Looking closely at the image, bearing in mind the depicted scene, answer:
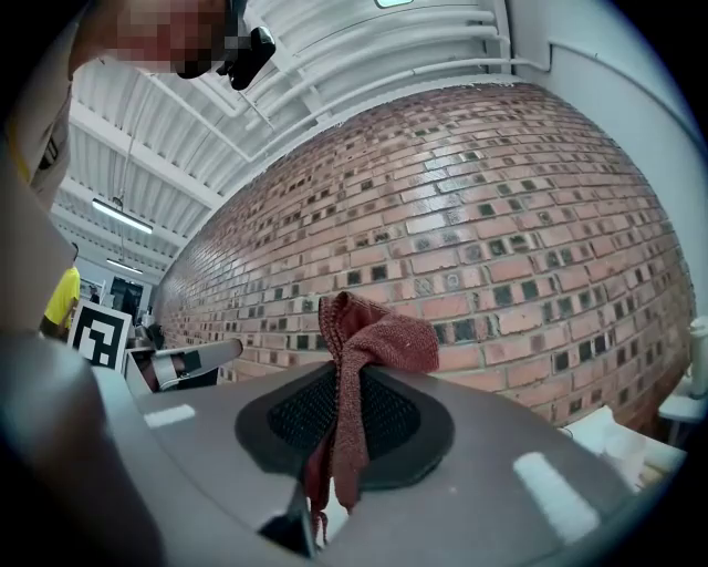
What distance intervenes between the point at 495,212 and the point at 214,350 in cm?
67.2

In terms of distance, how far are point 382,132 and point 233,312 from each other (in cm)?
118.9

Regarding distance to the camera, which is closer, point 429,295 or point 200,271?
point 429,295

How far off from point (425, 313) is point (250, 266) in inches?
32.33

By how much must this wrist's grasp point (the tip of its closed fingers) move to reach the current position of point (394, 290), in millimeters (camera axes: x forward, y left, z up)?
(329, -119, 24)

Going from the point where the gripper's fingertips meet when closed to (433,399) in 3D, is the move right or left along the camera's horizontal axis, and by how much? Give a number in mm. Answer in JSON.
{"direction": "right", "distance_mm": 42}

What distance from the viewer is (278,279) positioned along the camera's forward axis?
25.62 inches

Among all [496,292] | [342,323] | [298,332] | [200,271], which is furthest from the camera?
[200,271]

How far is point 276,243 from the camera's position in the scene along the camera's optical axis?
0.734m

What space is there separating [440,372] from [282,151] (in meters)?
1.728

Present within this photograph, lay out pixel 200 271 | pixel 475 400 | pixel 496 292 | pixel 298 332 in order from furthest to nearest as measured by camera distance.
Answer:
pixel 200 271 → pixel 298 332 → pixel 496 292 → pixel 475 400

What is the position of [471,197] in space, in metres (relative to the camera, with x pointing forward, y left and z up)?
(0.404, -0.355, 0.244)

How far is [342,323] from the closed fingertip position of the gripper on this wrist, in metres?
0.023

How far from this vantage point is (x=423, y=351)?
0.106 meters

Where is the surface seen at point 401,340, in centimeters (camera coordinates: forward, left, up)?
(10.5, -3.3, -4.0)

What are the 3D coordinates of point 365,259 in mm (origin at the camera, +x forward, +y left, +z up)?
(499, -40, 61)

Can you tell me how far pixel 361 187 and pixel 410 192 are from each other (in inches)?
7.92

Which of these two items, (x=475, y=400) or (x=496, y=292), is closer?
(x=475, y=400)

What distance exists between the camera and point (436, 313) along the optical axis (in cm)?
37.3

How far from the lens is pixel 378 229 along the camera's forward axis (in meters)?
0.509

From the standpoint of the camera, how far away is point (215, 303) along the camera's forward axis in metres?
0.879

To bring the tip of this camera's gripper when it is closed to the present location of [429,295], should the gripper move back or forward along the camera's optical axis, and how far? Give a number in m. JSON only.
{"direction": "forward", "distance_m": 0.286}

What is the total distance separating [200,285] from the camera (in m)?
1.105

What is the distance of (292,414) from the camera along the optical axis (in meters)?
0.061

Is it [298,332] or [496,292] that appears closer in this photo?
[496,292]

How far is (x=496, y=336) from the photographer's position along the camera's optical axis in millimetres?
297

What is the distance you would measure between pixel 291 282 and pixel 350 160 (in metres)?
0.626
